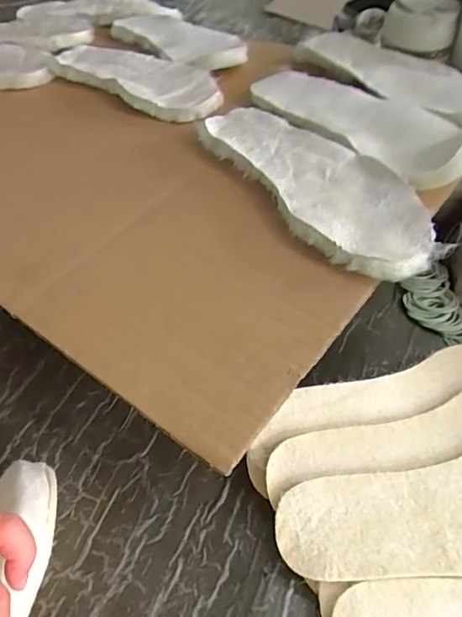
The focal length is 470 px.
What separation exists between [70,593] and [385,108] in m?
0.505

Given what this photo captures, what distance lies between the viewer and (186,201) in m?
0.443

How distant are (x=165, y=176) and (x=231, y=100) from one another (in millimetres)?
159

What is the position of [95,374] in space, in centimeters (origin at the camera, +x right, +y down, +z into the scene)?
(-9.5, 4.6, 33.2)

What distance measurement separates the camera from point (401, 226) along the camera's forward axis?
1.184 ft

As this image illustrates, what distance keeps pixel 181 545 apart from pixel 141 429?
0.320 ft

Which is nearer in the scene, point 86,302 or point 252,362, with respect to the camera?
point 252,362

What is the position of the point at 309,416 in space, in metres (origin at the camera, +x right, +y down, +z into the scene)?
(0.060, 0.082, 0.360)

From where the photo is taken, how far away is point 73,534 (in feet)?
1.144

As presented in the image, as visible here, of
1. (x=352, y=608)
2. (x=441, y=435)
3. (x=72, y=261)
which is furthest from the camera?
(x=72, y=261)

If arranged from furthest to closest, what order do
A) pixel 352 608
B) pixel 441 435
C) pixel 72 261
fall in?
pixel 72 261
pixel 441 435
pixel 352 608

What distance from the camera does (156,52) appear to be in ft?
2.146

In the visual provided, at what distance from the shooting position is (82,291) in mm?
385

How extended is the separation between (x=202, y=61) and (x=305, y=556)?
0.547 m

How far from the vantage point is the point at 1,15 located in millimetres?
891

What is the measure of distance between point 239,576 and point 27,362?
0.863 ft

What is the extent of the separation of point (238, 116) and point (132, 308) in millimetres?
253

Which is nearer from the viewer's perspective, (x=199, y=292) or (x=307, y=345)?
(x=307, y=345)

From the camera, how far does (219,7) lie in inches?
35.35

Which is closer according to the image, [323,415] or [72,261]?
[323,415]

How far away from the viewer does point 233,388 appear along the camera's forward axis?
0.311m

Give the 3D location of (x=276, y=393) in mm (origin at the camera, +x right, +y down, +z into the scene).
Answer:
(30, 55, 305)

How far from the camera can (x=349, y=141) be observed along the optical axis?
1.420 feet
